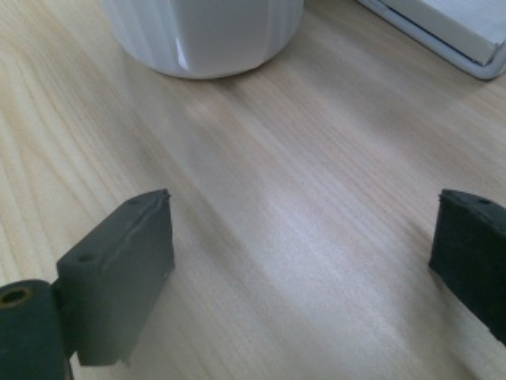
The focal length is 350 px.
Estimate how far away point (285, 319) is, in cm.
9.5
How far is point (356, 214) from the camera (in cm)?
11.0
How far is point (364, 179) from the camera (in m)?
0.116
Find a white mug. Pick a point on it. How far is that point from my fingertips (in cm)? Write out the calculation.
Where the fingertips would meet: at (300, 209), depth ≈ 11.2 cm
White mug: at (198, 38), depth ≈ 11.5 cm
Forward = object depth − fingertip depth = 11.5 − 11.2 = 0.3 cm
Right of the fingertips ≈ -3.4 cm
Down from the fingertips ≈ -5.7 cm
Straight-line distance = √(forward² + right² + down²) = √(0.3² + (-3.4)² + (-5.7)²) = 6.6 cm
